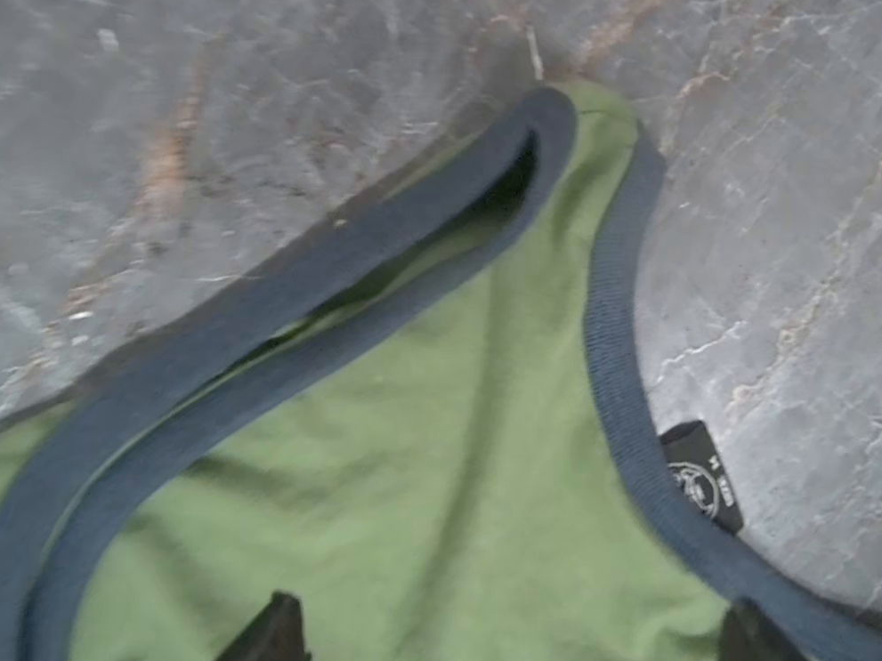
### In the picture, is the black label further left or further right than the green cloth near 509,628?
right

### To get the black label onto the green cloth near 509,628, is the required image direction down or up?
down

